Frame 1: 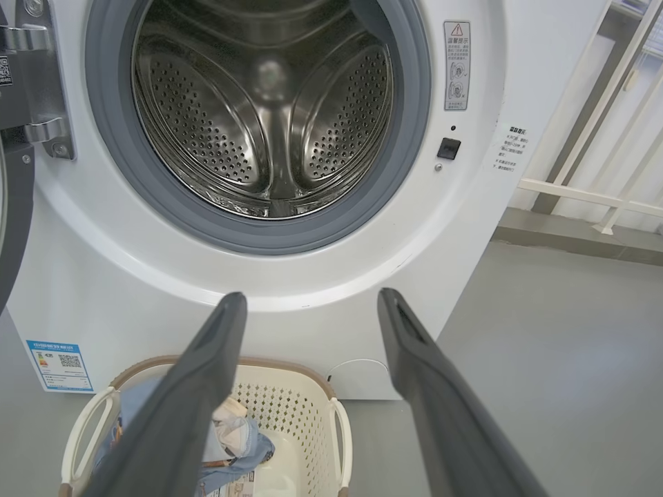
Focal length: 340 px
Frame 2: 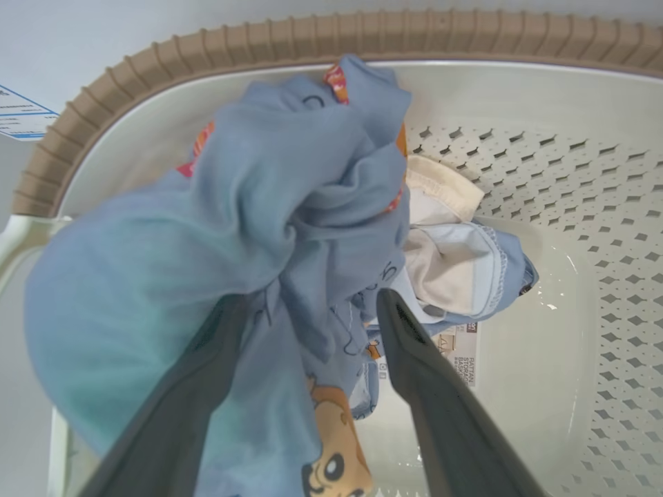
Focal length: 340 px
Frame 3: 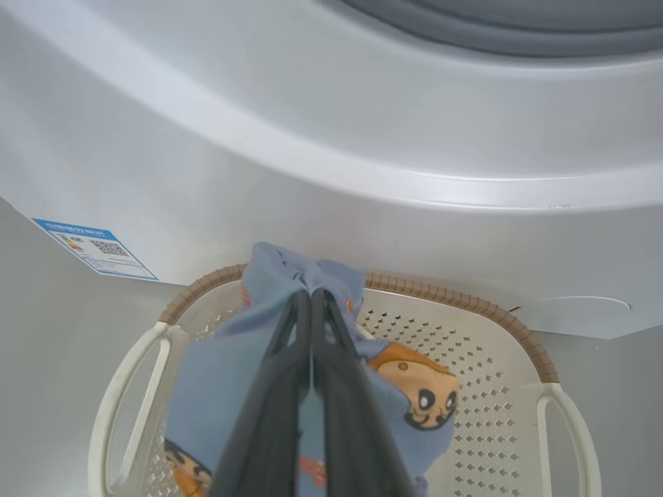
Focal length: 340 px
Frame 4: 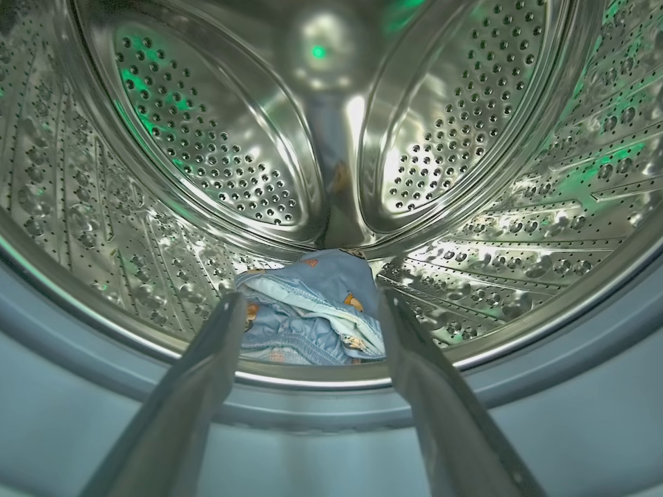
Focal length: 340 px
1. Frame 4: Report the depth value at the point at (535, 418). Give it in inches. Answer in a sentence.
The camera sees the point at (535, 418) at a depth of 6.1 inches.
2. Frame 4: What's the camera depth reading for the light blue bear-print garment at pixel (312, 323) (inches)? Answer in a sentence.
Seen from the camera, the light blue bear-print garment at pixel (312, 323) lies at a depth of 11.6 inches.
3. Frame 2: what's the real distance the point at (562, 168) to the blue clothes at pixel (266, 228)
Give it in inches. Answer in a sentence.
The distance of the point at (562, 168) from the blue clothes at pixel (266, 228) is about 5.5 inches.
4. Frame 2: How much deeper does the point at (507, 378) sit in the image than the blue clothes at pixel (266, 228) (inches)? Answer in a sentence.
The point at (507, 378) is more remote from the camera than the blue clothes at pixel (266, 228) by 5.5 inches.
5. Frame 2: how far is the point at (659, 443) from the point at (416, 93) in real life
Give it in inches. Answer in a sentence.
The direct distance between the point at (416, 93) and the point at (659, 443) works out to 8.2 inches.
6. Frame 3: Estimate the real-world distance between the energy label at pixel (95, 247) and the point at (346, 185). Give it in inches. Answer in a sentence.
A straight line from the energy label at pixel (95, 247) to the point at (346, 185) would be 9.1 inches long.
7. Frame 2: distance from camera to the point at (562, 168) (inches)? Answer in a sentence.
The distance from the camera to the point at (562, 168) is 5.9 inches.
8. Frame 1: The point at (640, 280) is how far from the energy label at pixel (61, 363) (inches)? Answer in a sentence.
The 3D distance between the energy label at pixel (61, 363) and the point at (640, 280) comes to 68.3 inches.
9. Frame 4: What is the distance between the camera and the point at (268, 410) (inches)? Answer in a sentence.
As far as I can tell, the point at (268, 410) is 7.1 inches from the camera.
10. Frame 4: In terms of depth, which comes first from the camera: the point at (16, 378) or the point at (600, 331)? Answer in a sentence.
Out of the point at (16, 378) and the point at (600, 331), closest to the camera is the point at (16, 378).
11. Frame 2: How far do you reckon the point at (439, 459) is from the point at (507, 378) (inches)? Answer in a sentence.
The Euclidean distance from the point at (439, 459) to the point at (507, 378) measures 7.1 inches.
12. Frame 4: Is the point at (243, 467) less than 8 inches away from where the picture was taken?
Yep
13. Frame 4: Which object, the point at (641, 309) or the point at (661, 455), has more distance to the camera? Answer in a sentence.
Comparing how far the point at (641, 309) and the point at (661, 455) are from the camera, the farther is the point at (641, 309).
